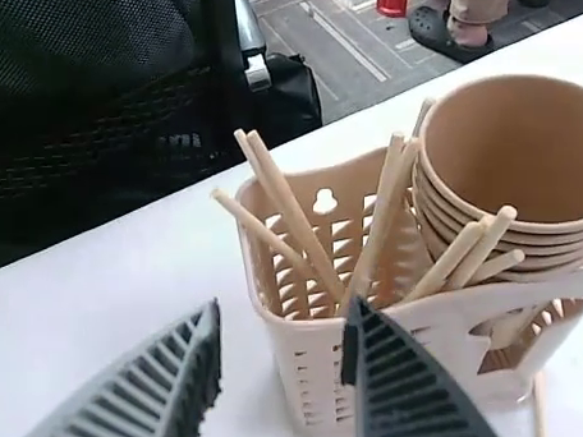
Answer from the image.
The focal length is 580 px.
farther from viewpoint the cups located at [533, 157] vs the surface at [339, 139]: the surface at [339, 139]
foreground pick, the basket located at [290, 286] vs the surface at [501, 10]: the basket located at [290, 286]
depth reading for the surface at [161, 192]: 80.3 cm
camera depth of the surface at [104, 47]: 60.2 cm
